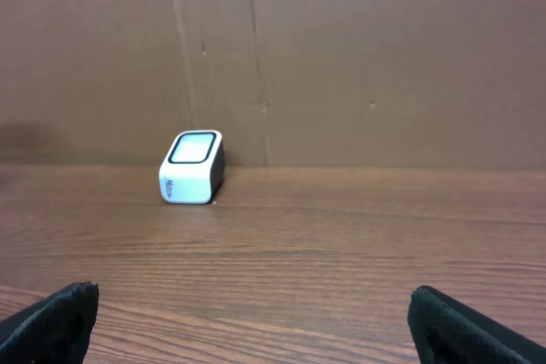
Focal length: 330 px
please estimate depth for the small white barcode scanner at column 192, row 168
[A] 66.7 inches
[B] 45.0 inches
[C] 30.4 inches
[D] 20.5 inches

D

left shift needed to align gripper with the small white barcode scanner at column 192, row 168?
[A] Yes
[B] No

A

